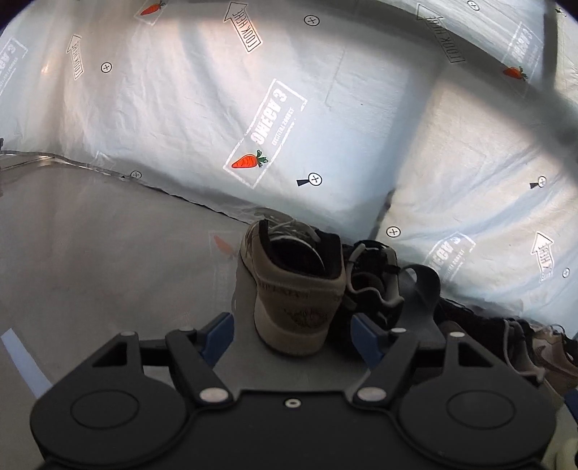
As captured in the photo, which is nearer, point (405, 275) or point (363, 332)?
point (363, 332)

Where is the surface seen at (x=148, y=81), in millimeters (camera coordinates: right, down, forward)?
(-332, -386, 456)

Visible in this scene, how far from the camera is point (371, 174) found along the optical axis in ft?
1.54

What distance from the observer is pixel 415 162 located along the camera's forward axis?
437 mm

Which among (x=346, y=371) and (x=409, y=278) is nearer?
(x=346, y=371)

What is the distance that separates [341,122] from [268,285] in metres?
0.35

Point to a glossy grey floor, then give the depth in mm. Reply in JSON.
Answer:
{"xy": [90, 235], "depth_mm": 296}

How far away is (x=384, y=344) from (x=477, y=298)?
56.3cm

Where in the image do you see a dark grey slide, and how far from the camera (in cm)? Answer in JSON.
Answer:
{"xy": [421, 289], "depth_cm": 37.1}

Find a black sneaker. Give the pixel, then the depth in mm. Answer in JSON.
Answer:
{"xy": [372, 278], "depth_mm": 282}

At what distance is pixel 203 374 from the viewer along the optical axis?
0.225 feet

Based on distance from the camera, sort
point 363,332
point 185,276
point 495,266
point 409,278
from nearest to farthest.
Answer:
1. point 363,332
2. point 185,276
3. point 409,278
4. point 495,266

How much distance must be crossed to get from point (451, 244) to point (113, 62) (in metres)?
0.89

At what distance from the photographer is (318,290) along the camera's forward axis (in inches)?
8.69

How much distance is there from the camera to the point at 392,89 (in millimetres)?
390

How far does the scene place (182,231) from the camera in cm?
39.6

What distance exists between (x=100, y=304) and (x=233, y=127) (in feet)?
1.38

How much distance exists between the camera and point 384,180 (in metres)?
0.47

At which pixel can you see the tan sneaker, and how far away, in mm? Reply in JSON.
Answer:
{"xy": [294, 289], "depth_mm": 222}

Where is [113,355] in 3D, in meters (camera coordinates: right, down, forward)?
(-0.065, 0.037, 0.076)

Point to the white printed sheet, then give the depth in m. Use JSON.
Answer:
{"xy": [202, 109], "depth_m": 0.481}

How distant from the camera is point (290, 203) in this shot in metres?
0.54
